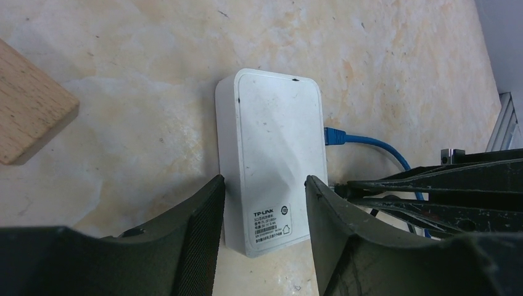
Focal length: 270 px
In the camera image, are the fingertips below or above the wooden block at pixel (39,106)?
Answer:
Below
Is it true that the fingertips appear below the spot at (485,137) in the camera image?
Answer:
Yes
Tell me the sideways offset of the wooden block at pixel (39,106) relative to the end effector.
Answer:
Left: 0.075 m
